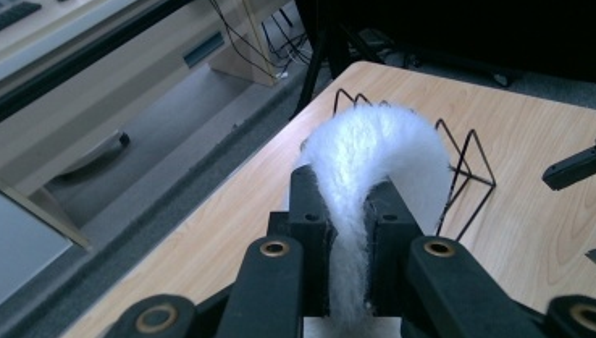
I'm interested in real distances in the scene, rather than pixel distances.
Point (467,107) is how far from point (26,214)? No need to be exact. around 5 feet
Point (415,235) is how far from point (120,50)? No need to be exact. around 5 feet
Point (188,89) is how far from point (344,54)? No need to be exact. around 3 feet
